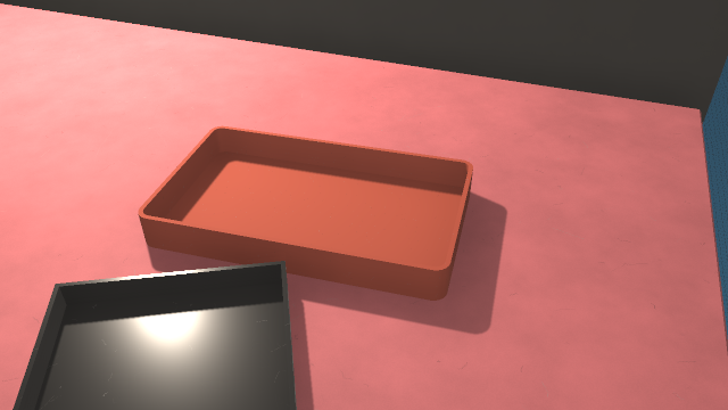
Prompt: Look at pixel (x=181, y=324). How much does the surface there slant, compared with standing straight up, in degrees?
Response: 90

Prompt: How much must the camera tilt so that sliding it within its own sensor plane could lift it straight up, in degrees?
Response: 37

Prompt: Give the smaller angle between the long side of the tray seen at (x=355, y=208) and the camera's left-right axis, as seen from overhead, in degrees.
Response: 15

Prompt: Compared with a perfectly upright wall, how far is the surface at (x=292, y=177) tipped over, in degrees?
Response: 90

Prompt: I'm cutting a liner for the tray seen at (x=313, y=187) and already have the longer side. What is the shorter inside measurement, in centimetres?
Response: 13.1

